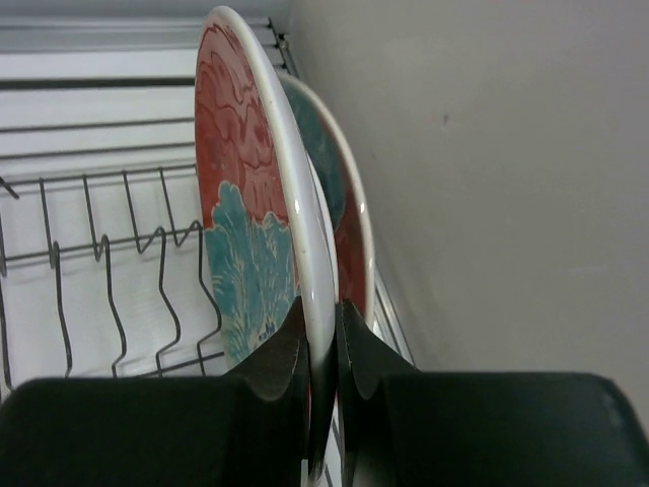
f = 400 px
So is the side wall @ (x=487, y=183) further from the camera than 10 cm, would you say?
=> yes
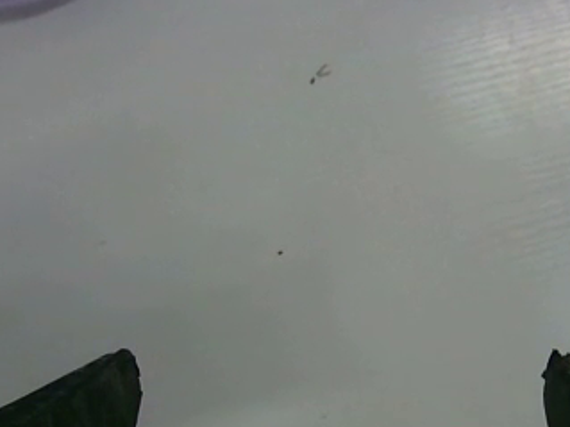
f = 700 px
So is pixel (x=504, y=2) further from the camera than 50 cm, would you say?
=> no
